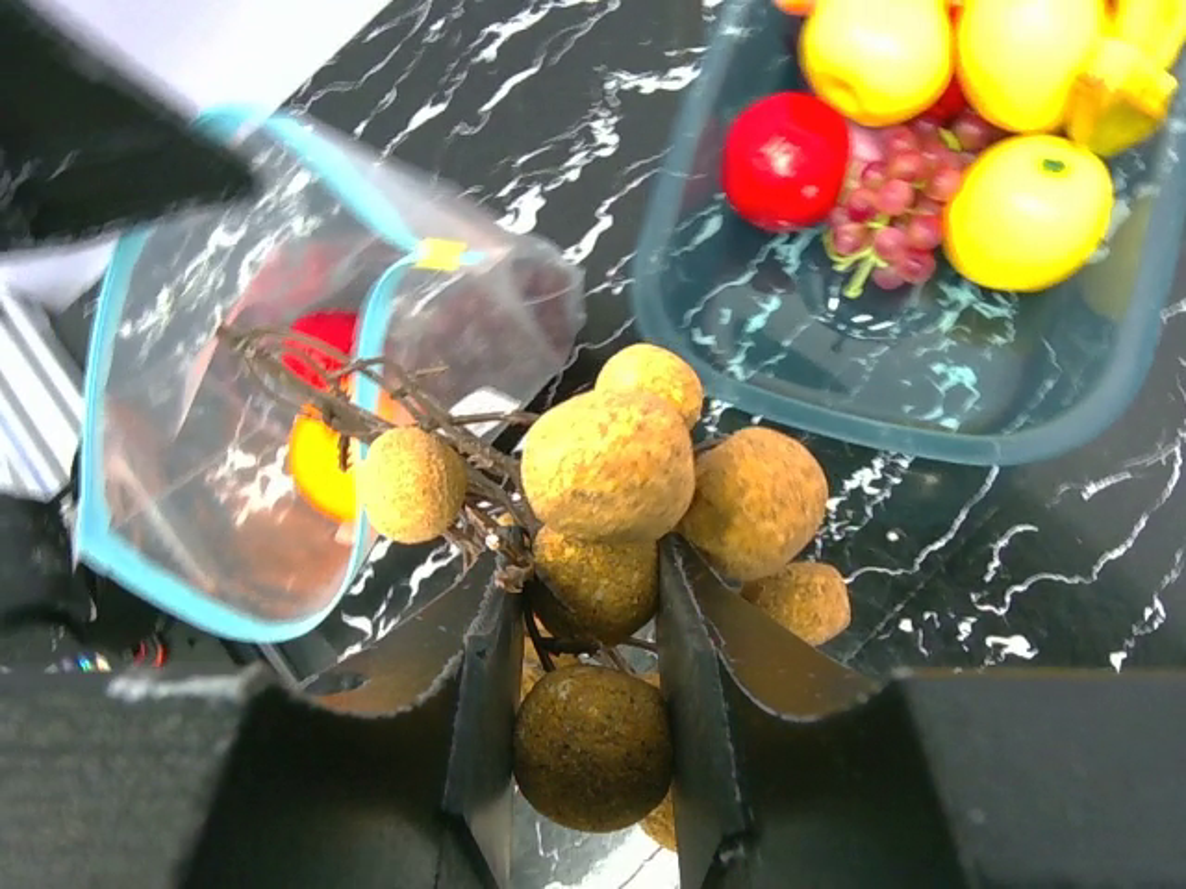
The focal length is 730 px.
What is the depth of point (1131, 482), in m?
0.389
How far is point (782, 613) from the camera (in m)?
0.143
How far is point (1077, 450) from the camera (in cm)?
39.8
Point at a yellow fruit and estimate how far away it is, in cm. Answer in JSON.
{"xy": [1031, 208], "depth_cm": 36.7}
